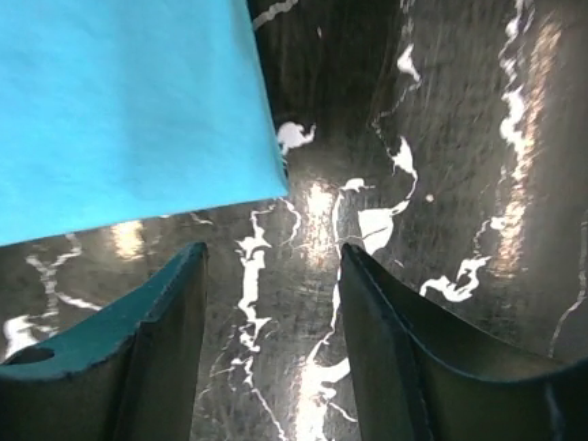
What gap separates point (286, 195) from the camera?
7.82 inches

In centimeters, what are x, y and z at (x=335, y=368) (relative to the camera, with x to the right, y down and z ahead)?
(1.8, 6.4, 23.6)

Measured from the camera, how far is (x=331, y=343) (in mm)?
230

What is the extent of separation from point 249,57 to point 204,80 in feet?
0.054

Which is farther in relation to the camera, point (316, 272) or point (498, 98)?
point (316, 272)

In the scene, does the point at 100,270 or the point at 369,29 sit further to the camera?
the point at 100,270

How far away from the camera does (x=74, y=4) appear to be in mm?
158

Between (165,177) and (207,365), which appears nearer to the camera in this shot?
(165,177)

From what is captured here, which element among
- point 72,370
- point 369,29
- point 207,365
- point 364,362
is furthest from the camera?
point 207,365

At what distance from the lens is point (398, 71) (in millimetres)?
178

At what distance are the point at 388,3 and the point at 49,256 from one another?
160 millimetres

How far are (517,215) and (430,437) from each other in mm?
154

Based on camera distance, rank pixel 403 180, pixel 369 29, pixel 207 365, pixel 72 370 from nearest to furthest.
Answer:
pixel 72 370 → pixel 369 29 → pixel 403 180 → pixel 207 365

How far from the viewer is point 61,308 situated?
8.77 inches

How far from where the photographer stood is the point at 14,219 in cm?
18.8

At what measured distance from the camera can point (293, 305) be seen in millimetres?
221

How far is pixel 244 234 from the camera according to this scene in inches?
8.13

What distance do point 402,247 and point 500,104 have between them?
6.3 centimetres

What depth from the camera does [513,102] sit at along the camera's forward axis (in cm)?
18.3

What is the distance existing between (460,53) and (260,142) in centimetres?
7.3

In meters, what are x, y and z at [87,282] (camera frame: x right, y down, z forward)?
(-0.084, 0.025, 0.217)

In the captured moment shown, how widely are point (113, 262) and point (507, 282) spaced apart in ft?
0.515

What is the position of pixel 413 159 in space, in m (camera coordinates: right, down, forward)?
(0.043, -0.022, 0.192)
